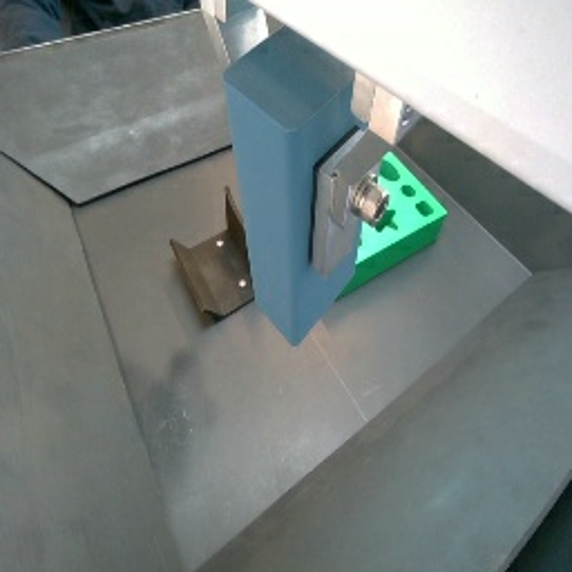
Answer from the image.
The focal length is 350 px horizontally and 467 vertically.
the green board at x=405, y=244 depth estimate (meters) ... 0.567
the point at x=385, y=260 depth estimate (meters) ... 0.558
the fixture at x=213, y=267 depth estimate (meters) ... 0.555
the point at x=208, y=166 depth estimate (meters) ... 0.690
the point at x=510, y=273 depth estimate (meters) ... 0.592
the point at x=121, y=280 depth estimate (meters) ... 0.539
